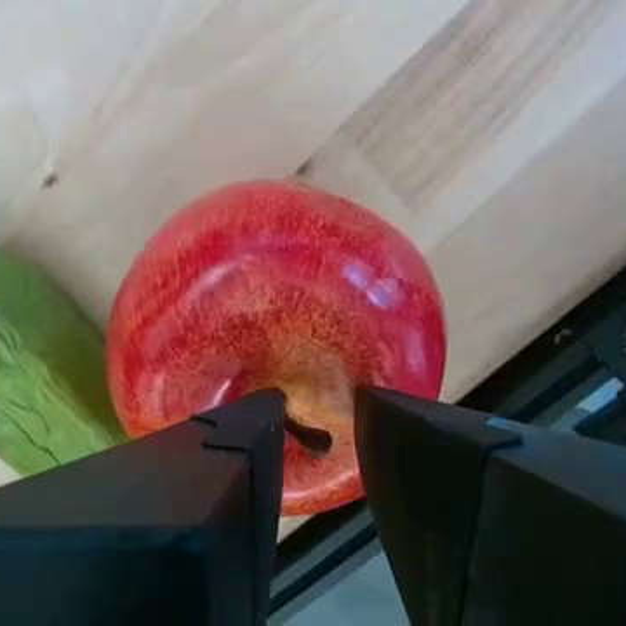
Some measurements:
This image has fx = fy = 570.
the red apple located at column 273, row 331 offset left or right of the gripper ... 8 mm to the left
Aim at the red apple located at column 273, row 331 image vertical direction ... Up
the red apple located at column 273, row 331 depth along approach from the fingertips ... 5 mm
